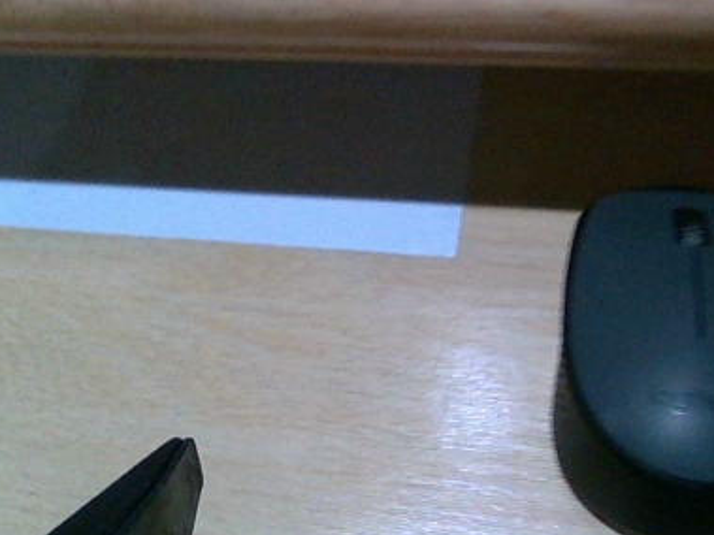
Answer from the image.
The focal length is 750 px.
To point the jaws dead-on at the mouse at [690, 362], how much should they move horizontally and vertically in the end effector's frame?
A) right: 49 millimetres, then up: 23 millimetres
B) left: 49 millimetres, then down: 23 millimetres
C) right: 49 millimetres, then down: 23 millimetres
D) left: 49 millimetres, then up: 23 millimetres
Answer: C
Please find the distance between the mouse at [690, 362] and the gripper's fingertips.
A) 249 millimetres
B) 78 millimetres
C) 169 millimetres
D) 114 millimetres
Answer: B
